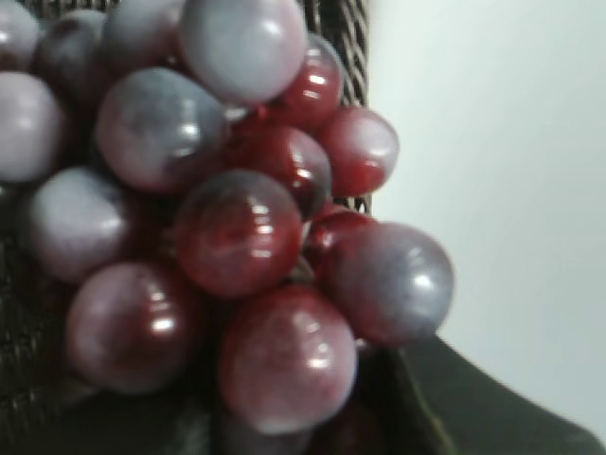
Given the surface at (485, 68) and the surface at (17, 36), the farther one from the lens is the surface at (485, 68).
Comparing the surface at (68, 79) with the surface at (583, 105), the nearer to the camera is the surface at (68, 79).
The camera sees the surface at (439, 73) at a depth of 36.1 cm.
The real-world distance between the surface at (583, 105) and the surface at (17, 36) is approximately 36.3 cm.
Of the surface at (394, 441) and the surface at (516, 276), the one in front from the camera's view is the surface at (394, 441).
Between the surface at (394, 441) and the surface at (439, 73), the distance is 33.4 cm.
